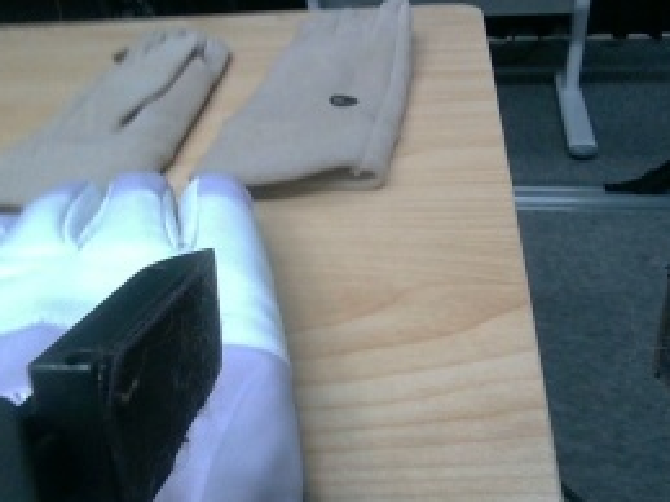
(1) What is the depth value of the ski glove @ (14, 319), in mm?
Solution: 142 millimetres
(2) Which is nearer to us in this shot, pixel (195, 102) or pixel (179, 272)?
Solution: pixel (179, 272)
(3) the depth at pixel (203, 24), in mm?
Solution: 475 millimetres
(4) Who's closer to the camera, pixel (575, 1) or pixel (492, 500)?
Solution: pixel (492, 500)
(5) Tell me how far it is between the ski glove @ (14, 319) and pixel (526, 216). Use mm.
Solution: 1220 millimetres
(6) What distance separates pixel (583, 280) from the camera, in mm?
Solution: 1062 millimetres
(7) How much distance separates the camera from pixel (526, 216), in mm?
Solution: 1245 millimetres
